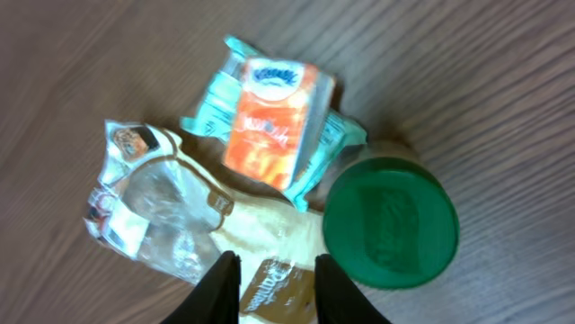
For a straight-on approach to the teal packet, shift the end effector 38 mm right and 8 mm up.
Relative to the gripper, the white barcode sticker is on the left.
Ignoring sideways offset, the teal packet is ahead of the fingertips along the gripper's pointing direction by 108 mm.
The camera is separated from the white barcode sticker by 221 mm.
